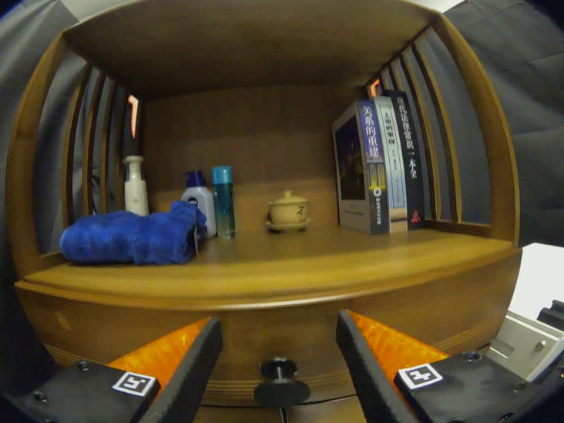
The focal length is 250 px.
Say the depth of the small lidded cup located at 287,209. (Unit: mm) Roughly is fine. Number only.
428
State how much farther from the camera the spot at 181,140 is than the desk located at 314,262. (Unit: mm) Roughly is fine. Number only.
253
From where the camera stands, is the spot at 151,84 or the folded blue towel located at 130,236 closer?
folded blue towel located at 130,236
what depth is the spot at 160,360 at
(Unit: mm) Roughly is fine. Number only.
84
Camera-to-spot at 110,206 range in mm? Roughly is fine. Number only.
358
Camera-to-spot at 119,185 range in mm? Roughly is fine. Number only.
386
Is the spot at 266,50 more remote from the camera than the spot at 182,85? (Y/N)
N.
